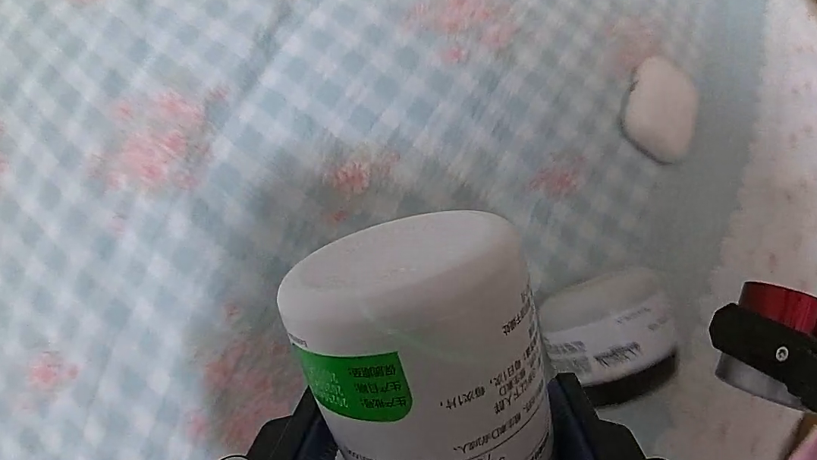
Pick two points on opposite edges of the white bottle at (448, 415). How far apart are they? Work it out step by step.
Real size ≈ 4.4 cm
Edges: (336, 442), (547, 393)
Size in the image = √((547 − 336)² + (442 − 393)²) = 217 px
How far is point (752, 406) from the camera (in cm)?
24.6
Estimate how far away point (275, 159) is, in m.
0.158
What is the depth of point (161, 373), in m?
0.137
